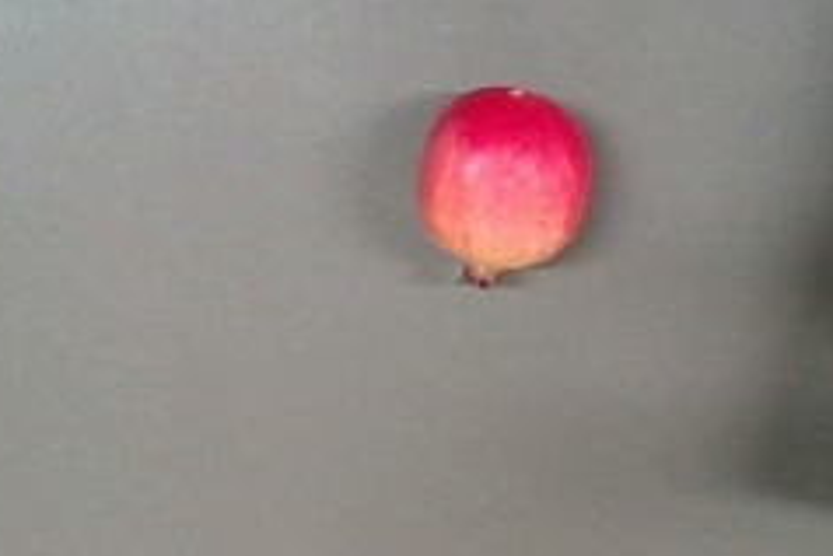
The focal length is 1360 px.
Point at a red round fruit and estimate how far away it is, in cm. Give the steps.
Pixel: (509, 152)
Edges: (504, 89), (504, 274)
Size in pixels = 274 - 89 = 185 px
Physical size ≈ 7.9 cm
Distance from the camera = focal length * physical size / size in pixels = 1360 * 7.9 / 185 = 58.1 cm
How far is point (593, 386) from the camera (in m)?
0.643
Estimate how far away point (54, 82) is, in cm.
63.0
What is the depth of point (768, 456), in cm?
64.6
